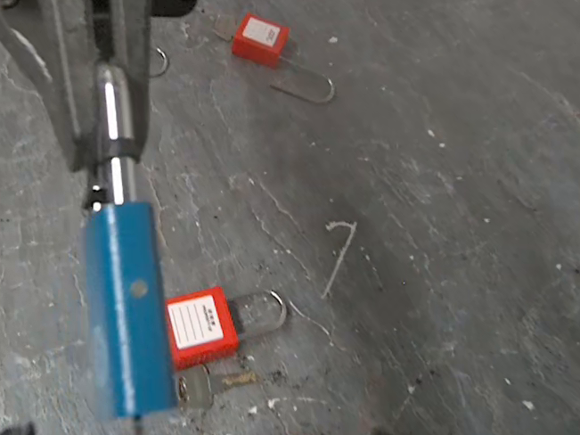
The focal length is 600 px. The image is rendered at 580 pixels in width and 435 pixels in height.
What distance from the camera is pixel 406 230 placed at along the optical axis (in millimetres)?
497

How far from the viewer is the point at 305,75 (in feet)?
1.849

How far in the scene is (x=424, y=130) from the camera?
1.836 feet

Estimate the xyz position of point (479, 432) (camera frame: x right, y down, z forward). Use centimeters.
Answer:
(11.4, 12.2, 42.9)

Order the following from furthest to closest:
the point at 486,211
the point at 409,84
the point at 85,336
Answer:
the point at 409,84 > the point at 486,211 > the point at 85,336

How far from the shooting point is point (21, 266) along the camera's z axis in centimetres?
40.5

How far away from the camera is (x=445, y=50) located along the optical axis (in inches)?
24.62

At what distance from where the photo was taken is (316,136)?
52.6cm

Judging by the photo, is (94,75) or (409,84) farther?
(409,84)

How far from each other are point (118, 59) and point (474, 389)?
1.221ft

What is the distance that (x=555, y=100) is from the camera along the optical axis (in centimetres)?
61.9

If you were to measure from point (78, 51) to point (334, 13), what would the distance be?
0.528 metres

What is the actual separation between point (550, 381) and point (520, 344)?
0.085ft

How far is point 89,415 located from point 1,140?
0.214 metres

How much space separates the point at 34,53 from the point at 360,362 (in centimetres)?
32.8

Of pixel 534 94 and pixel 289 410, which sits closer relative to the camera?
pixel 289 410

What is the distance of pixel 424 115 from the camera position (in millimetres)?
569

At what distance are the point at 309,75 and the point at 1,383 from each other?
355mm

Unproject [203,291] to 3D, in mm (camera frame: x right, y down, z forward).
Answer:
(-60, 44, 407)

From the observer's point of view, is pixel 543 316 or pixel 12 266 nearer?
pixel 12 266

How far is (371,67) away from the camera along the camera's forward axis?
589 millimetres

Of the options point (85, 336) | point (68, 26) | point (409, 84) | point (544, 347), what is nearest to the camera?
point (68, 26)

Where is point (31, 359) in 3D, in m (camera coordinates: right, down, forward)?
(-0.164, 0.082, 0.377)
